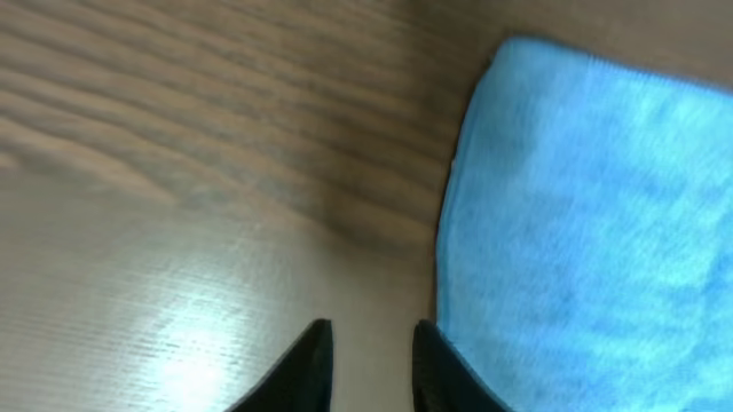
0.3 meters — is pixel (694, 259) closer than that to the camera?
yes
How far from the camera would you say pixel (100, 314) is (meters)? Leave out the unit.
0.154
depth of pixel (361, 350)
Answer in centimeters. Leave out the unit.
17.3
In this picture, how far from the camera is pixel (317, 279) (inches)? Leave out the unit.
6.6
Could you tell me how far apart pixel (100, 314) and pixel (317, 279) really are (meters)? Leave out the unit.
0.091
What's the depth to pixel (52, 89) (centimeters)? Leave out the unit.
14.5
